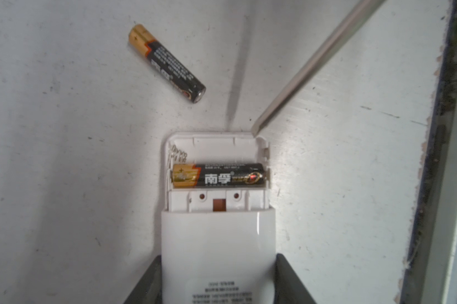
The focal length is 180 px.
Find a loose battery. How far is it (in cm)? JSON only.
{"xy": [167, 63], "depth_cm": 9.4}
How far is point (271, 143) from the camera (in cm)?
10.3
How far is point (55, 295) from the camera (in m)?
0.094
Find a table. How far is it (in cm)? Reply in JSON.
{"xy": [42, 150], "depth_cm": 9.5}
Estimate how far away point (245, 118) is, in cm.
10.2
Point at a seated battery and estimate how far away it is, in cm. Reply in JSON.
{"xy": [217, 176], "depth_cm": 8.5}
